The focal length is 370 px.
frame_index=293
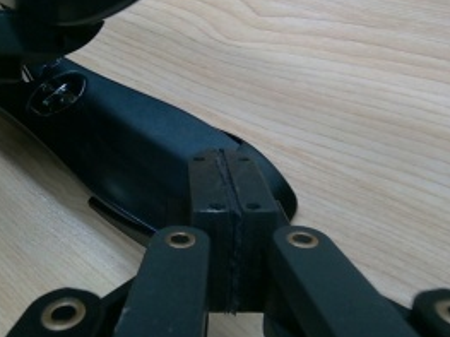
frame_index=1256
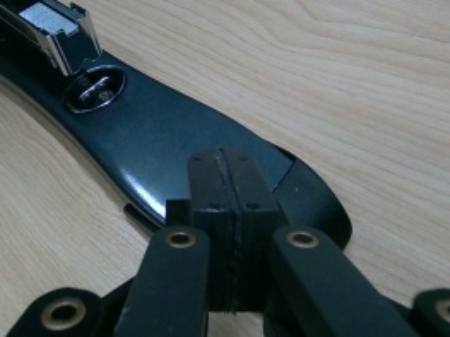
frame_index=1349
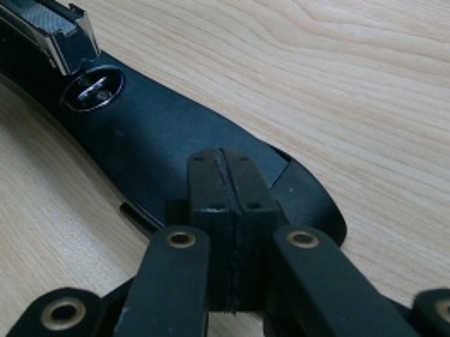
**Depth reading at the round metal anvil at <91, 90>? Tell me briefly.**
14.8 centimeters.

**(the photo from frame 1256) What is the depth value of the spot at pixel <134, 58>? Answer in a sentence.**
That's 18.3 centimeters.

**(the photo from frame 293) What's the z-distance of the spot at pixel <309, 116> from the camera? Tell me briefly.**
Maybe 15.6 centimeters.

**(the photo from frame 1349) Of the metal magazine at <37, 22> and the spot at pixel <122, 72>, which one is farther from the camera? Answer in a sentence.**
That would be the spot at pixel <122, 72>.

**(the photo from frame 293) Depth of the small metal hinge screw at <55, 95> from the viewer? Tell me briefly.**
Estimated at 15.3 centimeters.

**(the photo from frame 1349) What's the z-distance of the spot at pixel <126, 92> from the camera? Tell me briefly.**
Around 14.8 centimeters.

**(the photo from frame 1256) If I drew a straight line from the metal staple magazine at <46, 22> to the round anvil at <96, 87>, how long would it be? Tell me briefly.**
Roughly 3.0 centimeters.

